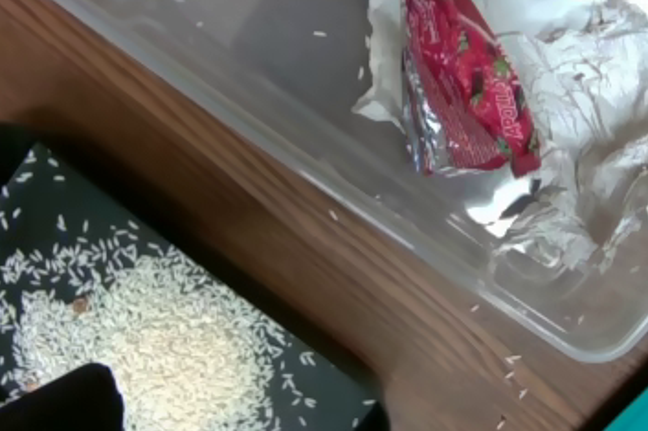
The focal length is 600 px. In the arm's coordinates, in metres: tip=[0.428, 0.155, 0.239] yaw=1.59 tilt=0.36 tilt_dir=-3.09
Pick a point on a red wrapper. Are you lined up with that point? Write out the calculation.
Red wrapper: at (469, 118)
Spot straight below the gripper: (410, 232)
Gap right in the picture ≈ 0.027 m
Gap up in the picture ≈ 0.047 m
Picture right, in the arm's axes = (cos(yaw), sin(yaw)) = (cos(1.59), sin(1.59)) = (-0.019, 1.000)
Picture up, in the arm's axes = (-sin(yaw), cos(yaw)) = (-1.000, -0.019)
Move = gap right × picture right + gap up × picture up = 0.027 × (-0.019, 1.000) + 0.047 × (-1.000, -0.019) = (-0.048, 0.026) m
New position = tip + move = (0.428, 0.155) + (-0.048, 0.026) = (0.380, 0.181) m
Length of the move = √((-0.048)² + 0.026²) = 0.055 m
Lined up (within 0.02 m)? 0.055 ≥ 0.02, so no
